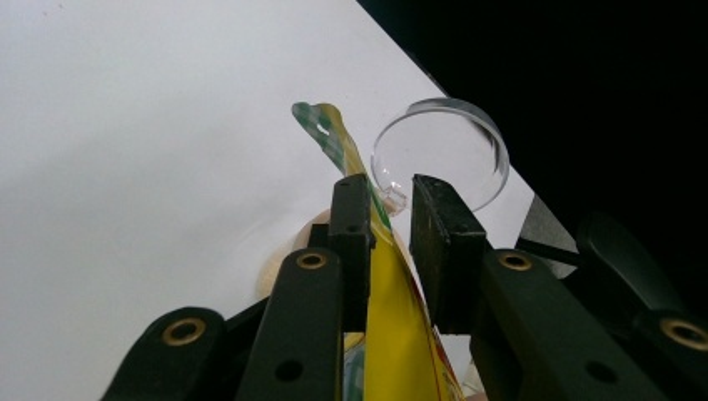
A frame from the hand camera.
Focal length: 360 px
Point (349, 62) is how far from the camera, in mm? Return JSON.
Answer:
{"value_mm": 425}
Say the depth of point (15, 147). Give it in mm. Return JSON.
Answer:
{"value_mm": 238}
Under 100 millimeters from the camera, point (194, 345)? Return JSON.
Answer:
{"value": true}
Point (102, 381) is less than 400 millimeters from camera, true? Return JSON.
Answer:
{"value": true}
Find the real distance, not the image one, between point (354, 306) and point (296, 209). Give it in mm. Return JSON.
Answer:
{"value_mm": 247}
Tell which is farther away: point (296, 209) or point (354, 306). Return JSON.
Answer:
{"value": "point (296, 209)"}
